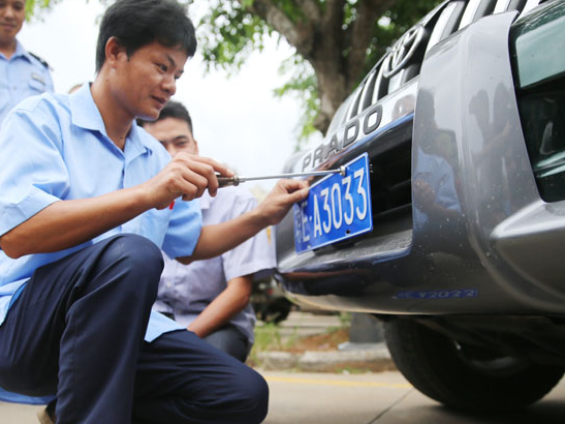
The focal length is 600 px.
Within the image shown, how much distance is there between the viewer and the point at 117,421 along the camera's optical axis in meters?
1.15

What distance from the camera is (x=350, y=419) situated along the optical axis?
2.01 metres

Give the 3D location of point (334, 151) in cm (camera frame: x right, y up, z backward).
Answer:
(13, 15, -153)

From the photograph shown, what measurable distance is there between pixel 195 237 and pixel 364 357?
199cm

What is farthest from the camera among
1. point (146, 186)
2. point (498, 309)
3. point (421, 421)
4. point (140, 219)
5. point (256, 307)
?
point (256, 307)

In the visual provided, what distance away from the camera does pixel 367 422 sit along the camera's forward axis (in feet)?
6.42

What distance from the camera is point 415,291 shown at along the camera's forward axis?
3.84 ft

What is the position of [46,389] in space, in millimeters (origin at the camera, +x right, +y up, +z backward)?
(-533, -401, -1360)

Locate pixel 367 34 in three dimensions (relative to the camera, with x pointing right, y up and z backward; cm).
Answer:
(62, 130, -438)

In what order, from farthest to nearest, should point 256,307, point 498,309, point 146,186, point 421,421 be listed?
point 256,307 > point 421,421 > point 146,186 > point 498,309

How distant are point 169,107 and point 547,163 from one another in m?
1.58

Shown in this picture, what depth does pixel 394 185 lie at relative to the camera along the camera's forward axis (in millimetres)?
1415

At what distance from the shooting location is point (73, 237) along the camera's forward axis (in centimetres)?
126

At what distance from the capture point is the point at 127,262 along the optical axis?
122 centimetres

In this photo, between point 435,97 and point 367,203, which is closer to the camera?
point 435,97

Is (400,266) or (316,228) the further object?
(316,228)

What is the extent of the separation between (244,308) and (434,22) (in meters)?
1.14

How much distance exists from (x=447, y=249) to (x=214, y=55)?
16.6 ft

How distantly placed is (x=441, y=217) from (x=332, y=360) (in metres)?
2.49

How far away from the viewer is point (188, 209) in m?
1.76

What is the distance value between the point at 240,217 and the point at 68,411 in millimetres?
774

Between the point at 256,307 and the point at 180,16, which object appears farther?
the point at 256,307

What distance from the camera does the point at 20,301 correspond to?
4.28 ft
